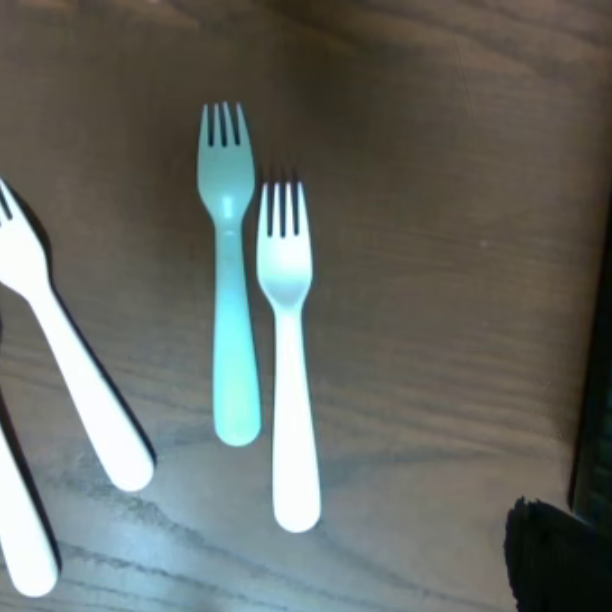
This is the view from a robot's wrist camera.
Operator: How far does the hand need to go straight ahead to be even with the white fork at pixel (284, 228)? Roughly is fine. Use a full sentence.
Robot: The remaining forward travel before the fingers are even with the white fork at pixel (284, 228) is 20 cm.
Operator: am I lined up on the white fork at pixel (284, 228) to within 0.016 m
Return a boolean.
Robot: false
